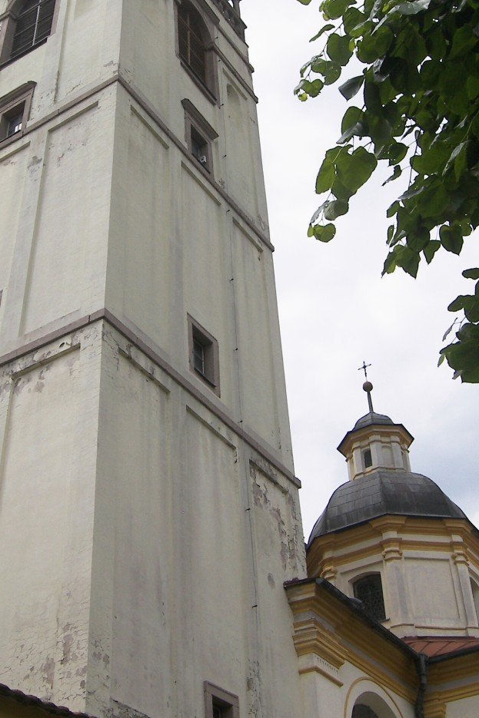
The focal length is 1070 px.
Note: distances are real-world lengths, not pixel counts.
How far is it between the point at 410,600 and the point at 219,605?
12051mm

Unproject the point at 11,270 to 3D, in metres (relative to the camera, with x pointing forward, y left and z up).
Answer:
(13.75, 2.98, 1.15)

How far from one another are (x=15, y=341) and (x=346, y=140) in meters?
8.10

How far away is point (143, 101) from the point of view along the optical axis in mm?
15784

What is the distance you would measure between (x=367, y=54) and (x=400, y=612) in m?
19.3

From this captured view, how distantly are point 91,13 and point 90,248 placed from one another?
19.6 ft

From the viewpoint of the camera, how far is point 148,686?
10.2 m

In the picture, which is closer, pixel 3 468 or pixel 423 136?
pixel 423 136

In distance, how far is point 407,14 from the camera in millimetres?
4658

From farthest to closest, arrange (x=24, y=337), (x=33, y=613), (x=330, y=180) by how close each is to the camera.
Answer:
1. (x=24, y=337)
2. (x=33, y=613)
3. (x=330, y=180)

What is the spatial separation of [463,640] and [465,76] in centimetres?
1886

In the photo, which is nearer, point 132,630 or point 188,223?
point 132,630

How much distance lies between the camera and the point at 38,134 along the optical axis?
1546 centimetres

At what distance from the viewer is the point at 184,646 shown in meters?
11.1

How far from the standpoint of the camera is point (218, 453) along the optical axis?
44.4 ft

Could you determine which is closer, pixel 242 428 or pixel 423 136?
pixel 423 136

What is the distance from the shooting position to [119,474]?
1113 centimetres

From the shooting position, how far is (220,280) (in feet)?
52.0

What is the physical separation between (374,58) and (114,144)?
9527 mm

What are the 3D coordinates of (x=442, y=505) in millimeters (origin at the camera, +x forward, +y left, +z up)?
(25432, -4745, -3422)

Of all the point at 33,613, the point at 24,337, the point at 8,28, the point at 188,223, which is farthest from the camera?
the point at 8,28

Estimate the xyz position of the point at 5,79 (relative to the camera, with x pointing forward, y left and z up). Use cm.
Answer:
(1754, 392, 470)

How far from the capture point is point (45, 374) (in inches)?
474
